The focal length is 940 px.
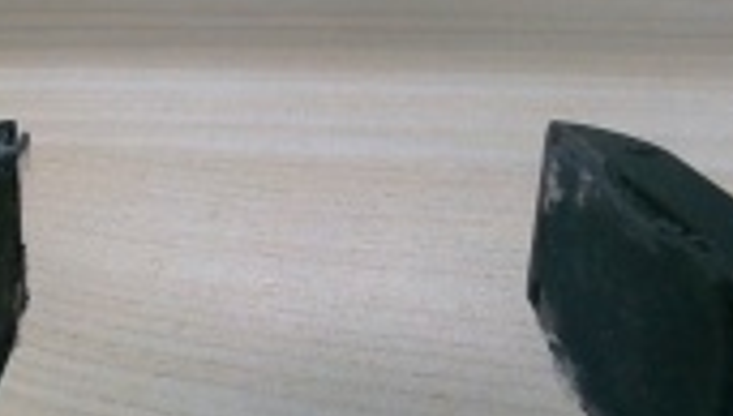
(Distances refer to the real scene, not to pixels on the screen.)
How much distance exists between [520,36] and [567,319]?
86 mm

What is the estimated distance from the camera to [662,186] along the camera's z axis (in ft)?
0.285

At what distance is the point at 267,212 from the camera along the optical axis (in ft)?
0.532

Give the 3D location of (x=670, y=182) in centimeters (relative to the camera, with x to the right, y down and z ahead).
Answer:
(2.6, -0.3, 8.8)

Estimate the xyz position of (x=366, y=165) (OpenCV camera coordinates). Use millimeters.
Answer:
(0, -8, 163)

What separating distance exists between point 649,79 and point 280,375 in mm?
76

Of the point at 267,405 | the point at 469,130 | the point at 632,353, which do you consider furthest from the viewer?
the point at 469,130

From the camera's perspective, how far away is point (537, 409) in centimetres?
13.3

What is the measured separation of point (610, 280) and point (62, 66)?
145mm

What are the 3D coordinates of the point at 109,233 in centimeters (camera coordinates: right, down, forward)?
(-4.7, 0.5, 16.8)

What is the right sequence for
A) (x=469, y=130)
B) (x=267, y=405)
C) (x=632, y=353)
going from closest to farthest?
(x=632, y=353) → (x=267, y=405) → (x=469, y=130)

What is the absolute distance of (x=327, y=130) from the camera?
17.0 centimetres

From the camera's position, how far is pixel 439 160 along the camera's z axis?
16.1cm

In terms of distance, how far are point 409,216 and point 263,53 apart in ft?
0.169

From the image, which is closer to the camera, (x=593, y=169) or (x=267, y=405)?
(x=593, y=169)

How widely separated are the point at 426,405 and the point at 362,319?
17 mm

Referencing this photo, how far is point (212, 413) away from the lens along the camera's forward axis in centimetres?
14.3

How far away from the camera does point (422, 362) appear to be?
141 millimetres

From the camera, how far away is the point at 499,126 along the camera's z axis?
0.162 metres

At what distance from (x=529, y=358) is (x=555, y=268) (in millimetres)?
41

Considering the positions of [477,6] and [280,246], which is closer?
[280,246]

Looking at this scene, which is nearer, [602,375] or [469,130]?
[602,375]

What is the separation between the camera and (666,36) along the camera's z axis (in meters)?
0.165
